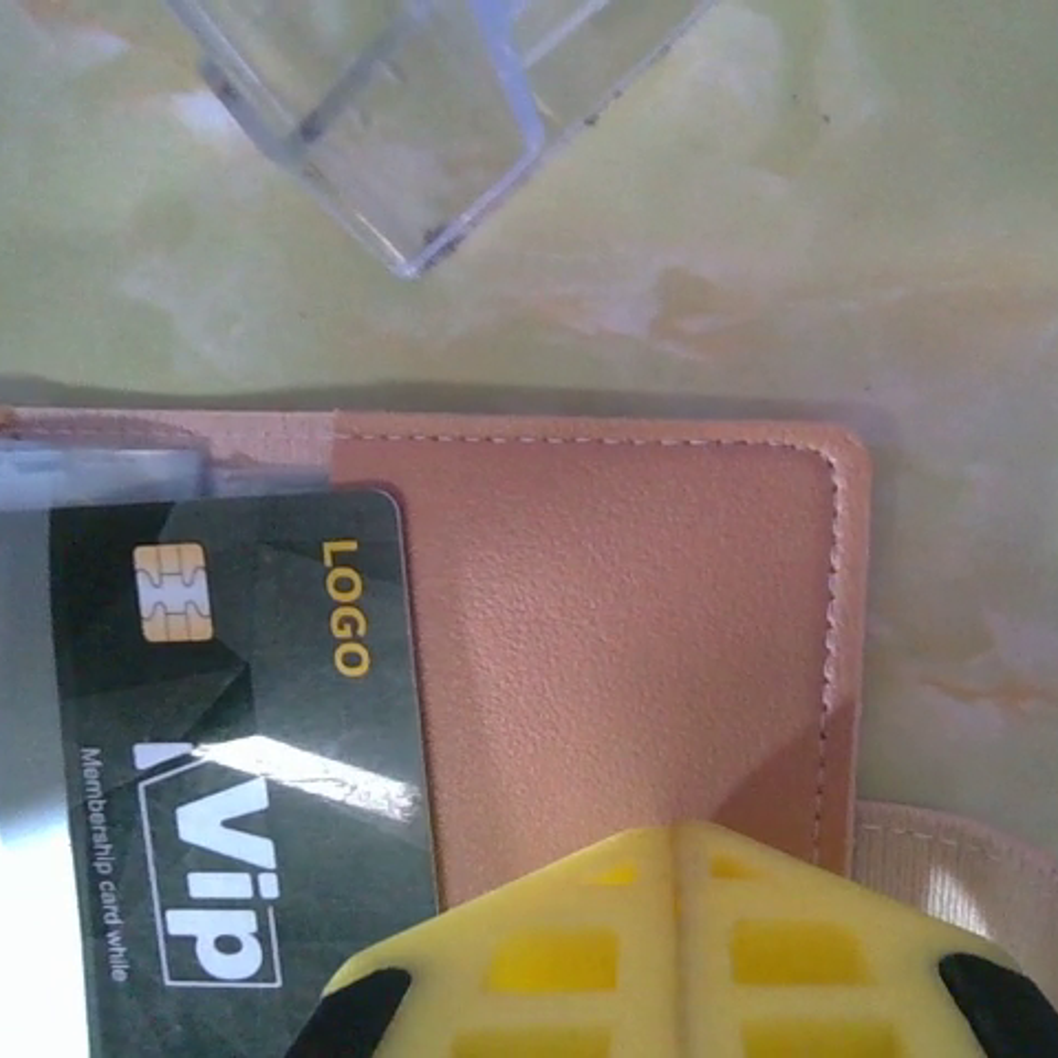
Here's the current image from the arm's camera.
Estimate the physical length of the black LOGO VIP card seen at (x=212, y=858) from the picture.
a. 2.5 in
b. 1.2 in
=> b.
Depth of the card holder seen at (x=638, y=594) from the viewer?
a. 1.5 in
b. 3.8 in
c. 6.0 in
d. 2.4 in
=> b.
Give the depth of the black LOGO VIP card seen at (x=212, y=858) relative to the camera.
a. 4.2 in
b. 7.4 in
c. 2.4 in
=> a.
